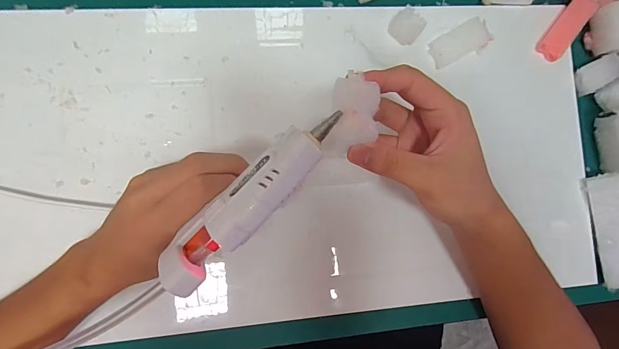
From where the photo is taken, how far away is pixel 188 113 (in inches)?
12.97

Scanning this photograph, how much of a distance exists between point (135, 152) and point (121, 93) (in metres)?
0.056

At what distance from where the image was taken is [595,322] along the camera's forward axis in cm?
94.1

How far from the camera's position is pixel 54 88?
320mm

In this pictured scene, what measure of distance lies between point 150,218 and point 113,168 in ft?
0.429

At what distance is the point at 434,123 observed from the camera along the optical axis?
0.775 feet

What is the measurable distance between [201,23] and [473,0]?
11.04 inches

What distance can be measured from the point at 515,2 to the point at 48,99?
18.11 inches

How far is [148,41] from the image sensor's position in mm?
330

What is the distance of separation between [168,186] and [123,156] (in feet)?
0.416

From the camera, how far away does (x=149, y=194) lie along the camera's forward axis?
22.4 cm

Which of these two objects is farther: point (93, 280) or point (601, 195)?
point (601, 195)

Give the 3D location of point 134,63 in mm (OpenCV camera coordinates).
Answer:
(-161, -102, 328)

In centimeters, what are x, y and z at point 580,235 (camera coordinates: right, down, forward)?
(29.0, 6.6, 35.4)

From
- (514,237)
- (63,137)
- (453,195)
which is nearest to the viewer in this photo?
(453,195)

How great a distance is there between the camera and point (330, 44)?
0.348 meters

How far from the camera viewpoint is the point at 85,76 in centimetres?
32.3

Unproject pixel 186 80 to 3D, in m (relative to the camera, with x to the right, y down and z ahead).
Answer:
(-0.114, -0.088, 0.332)

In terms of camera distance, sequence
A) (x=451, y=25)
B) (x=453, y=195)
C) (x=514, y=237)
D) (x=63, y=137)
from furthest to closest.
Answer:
1. (x=451, y=25)
2. (x=63, y=137)
3. (x=514, y=237)
4. (x=453, y=195)

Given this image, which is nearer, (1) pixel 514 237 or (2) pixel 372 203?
(1) pixel 514 237

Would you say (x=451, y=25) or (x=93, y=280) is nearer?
(x=93, y=280)

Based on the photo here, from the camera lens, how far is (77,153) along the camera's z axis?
0.316 metres

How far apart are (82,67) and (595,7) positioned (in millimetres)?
511
